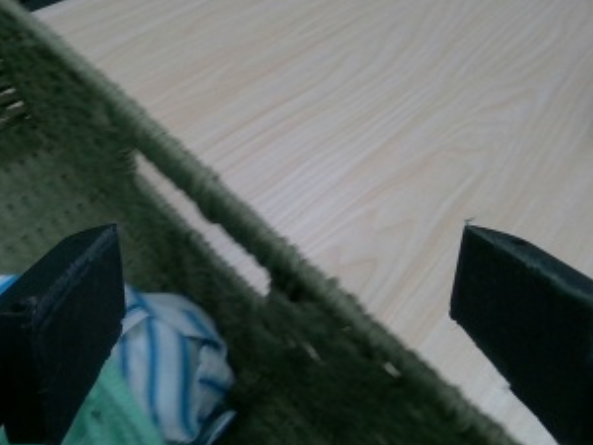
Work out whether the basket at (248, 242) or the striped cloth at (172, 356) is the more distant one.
The striped cloth.

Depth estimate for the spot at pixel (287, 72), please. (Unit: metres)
Approximately 0.355 metres.

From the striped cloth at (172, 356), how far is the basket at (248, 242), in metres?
Approximately 0.080 metres.

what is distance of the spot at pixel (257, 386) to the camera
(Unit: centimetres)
Approximately 20.7 centimetres.

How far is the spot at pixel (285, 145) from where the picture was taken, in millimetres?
Approximately 306 millimetres.

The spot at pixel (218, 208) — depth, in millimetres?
Approximately 128 millimetres.

